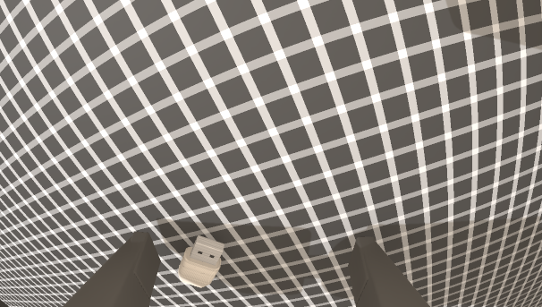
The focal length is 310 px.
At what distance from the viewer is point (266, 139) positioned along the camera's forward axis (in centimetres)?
10.0

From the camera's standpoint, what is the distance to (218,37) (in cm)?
8.2

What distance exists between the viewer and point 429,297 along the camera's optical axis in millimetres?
159

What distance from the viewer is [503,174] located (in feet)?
0.34

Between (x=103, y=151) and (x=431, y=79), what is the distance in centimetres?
11.6

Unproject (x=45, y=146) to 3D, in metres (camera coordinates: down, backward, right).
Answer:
(-0.003, -0.105, -0.093)

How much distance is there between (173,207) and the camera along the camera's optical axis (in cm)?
12.0

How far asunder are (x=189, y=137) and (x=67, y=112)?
0.05 m

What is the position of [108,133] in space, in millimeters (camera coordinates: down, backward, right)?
(-7, -101, -58)

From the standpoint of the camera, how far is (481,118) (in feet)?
0.30

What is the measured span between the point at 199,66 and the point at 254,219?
64 mm

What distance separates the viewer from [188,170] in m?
0.11

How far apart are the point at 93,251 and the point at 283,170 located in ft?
0.38

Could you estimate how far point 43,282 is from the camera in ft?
0.58
